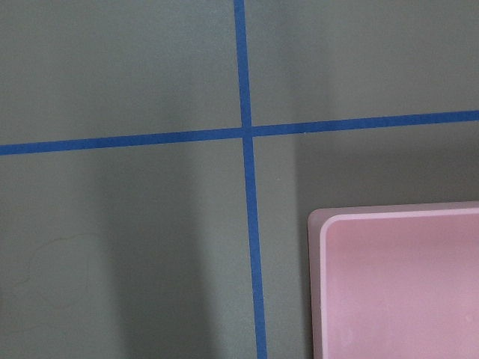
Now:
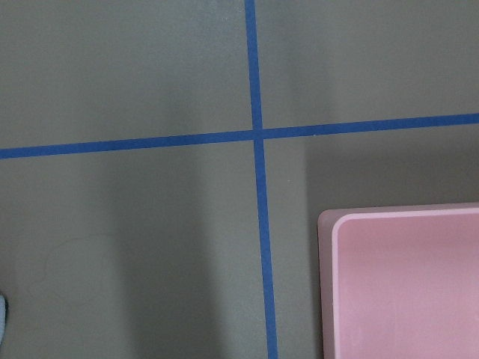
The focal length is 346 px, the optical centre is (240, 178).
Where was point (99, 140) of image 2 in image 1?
[85, 137]
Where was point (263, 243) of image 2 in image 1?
[252, 243]
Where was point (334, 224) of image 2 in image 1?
[323, 225]
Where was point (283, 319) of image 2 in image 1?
[272, 320]
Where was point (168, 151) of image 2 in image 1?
[155, 149]
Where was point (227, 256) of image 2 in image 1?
[216, 256]
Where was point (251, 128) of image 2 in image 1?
[239, 125]
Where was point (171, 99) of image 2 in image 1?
[158, 96]
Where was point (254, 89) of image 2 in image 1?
[243, 85]
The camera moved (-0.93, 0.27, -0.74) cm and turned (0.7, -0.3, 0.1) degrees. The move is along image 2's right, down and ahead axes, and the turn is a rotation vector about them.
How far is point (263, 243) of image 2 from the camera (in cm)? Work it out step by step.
In image 1: (252, 243)
Lens distortion: small
Without the rotation = (252, 243) rotated by (-0.7, 0.3, -0.1) degrees = (254, 247)
Disparity in x = 254 - 263 = -9 px, too small to triangulate
Depth ≈ 34.9 cm
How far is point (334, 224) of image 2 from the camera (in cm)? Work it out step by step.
In image 1: (323, 225)
Lens distortion: small
Without the rotation = (323, 225) rotated by (-0.7, 0.3, -0.1) degrees = (325, 229)
Disparity in x = 325 - 334 = -9 px, too small to triangulate
Depth ≈ 24.8 cm
